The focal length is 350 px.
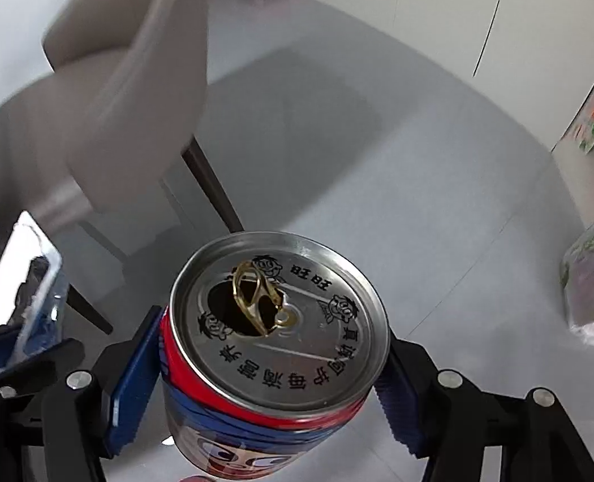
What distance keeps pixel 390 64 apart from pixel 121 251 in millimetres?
1200

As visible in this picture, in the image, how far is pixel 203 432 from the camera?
0.082 metres

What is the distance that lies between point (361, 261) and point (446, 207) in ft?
1.031

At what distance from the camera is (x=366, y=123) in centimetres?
107.7

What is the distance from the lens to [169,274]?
825 millimetres

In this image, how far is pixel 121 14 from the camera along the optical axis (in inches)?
20.65

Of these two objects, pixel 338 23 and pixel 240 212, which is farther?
pixel 338 23

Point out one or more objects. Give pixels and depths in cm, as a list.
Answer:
- beige chair [128, 74]: 32.3 cm

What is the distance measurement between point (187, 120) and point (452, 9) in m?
1.200

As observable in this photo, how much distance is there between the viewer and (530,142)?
1.075 meters

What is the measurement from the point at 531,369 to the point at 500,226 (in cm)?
41.9

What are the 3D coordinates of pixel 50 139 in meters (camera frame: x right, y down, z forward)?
(-0.415, -0.170, 0.462)

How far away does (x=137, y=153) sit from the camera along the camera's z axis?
41.3 cm

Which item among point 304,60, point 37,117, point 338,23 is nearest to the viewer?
point 37,117

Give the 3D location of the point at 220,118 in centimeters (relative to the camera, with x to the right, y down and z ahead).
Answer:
(-24.7, -40.6, 108.1)

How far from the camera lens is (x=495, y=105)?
1.156 m

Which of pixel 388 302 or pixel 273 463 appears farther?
pixel 388 302

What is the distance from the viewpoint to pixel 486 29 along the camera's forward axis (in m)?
0.974
